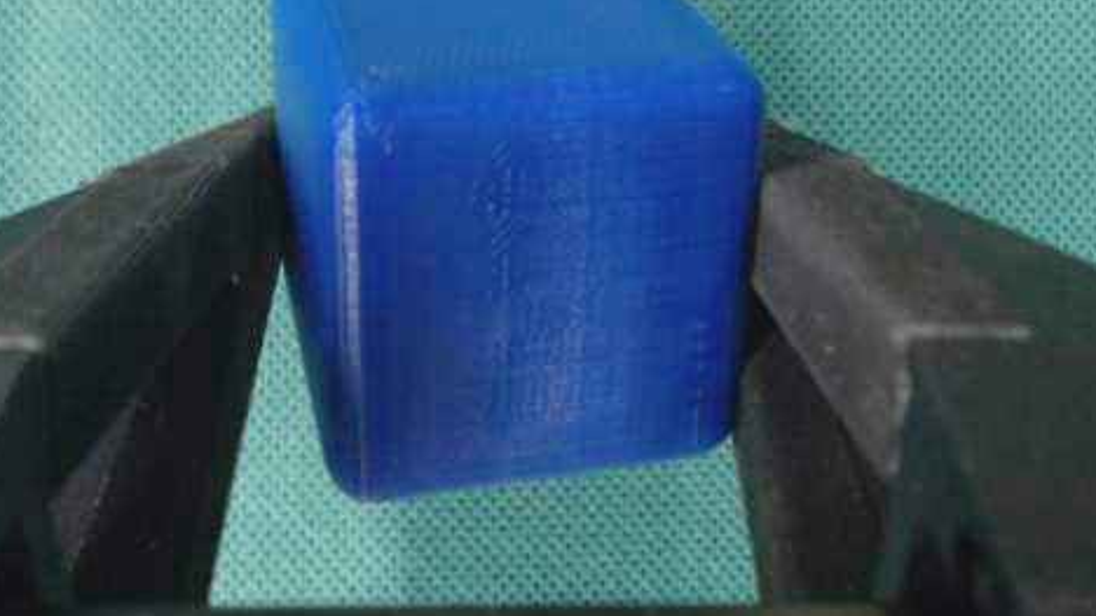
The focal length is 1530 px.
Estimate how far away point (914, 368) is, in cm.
8.6
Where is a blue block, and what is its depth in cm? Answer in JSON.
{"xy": [511, 209], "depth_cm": 12.7}
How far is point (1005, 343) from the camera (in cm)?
8.8
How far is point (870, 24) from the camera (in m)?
0.196
